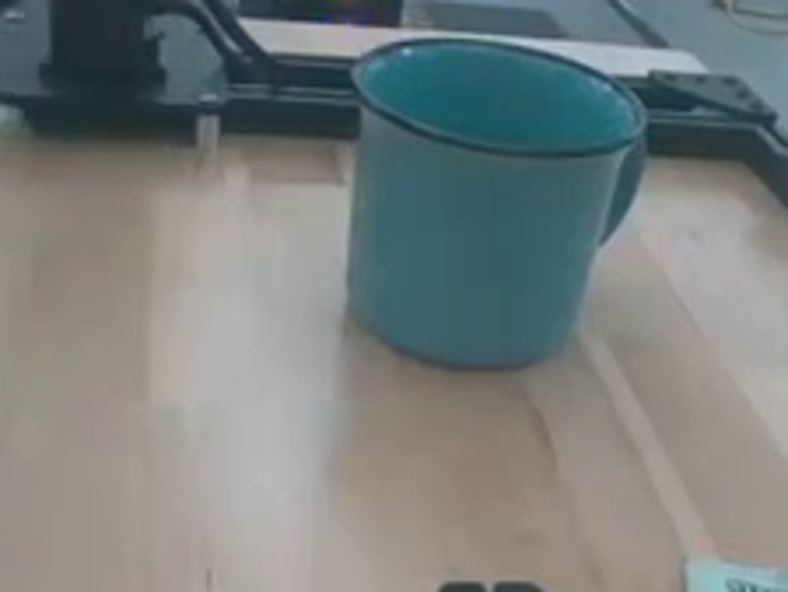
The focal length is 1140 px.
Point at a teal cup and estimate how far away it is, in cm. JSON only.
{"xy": [478, 218], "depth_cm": 40.9}
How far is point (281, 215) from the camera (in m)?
0.537
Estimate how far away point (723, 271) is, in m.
0.542
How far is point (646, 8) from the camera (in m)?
3.431
